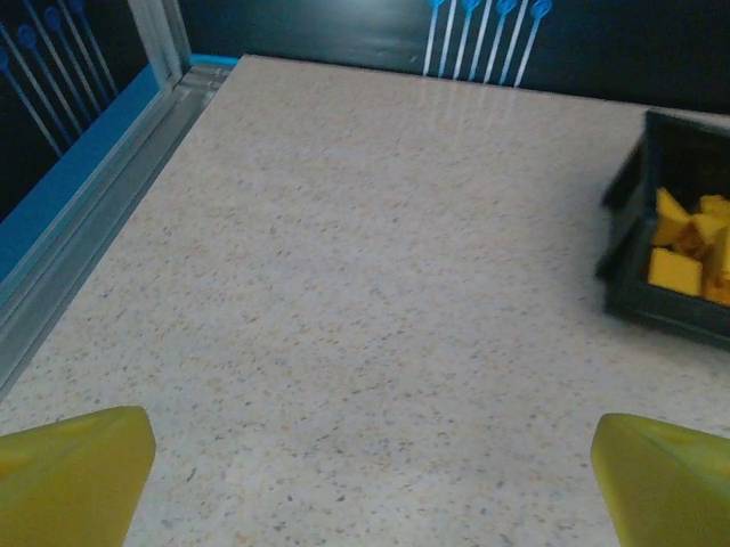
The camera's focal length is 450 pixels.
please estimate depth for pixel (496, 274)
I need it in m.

0.351 m

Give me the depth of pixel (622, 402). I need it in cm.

28.9 cm

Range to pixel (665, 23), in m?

0.459 m

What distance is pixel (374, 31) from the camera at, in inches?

20.2 in

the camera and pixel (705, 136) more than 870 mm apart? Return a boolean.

false

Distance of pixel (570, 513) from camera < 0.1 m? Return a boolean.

false

